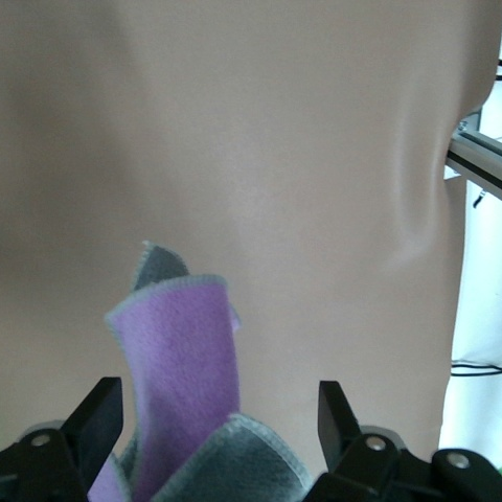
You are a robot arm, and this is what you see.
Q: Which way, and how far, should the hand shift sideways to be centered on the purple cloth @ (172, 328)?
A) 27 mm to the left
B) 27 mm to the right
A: A)
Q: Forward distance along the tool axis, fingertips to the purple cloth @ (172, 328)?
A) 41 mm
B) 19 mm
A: A)
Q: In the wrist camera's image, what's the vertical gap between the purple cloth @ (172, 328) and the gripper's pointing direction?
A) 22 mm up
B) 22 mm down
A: A)
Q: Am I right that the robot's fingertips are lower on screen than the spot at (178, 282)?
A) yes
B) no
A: A)
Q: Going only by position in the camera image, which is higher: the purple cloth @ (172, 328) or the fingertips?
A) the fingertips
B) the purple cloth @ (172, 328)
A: B)
